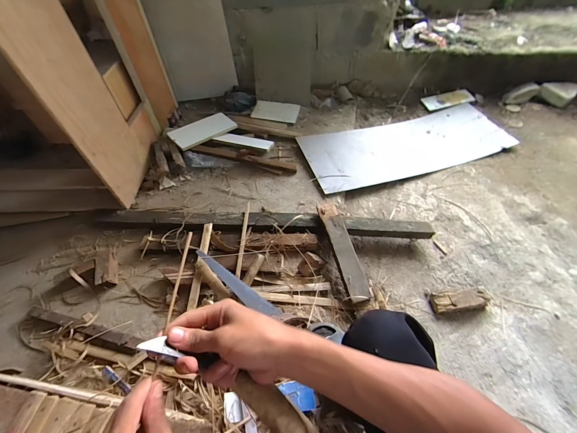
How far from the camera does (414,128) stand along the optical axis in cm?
139.5

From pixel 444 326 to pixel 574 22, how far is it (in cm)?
181.7

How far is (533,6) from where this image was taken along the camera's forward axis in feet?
5.021

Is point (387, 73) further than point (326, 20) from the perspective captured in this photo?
Yes

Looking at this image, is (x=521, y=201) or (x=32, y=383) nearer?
(x=32, y=383)

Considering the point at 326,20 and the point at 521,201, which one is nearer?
the point at 521,201

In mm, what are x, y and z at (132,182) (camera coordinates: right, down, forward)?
(-608, -131, 1077)

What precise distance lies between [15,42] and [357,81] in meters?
1.388

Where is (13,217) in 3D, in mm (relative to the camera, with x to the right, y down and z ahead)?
(-1036, 2, 1038)

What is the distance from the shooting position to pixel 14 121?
127.1cm

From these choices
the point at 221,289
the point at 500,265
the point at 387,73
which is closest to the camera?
the point at 221,289

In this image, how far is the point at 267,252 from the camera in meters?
0.897

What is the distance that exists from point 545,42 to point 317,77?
113.7 cm

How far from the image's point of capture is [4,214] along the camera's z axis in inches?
41.00

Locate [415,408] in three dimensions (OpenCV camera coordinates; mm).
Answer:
(119, 180, 259)

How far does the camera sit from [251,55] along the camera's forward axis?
1.427 m

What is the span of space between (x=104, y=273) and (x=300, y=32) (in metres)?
1.370

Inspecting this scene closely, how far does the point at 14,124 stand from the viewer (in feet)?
4.144

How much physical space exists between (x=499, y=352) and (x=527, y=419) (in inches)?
6.03

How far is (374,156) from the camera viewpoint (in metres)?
1.252

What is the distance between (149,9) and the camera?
1204mm

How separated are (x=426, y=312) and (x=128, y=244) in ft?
3.362

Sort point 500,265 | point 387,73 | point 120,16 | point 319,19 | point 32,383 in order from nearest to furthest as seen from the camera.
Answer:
point 32,383
point 500,265
point 120,16
point 319,19
point 387,73
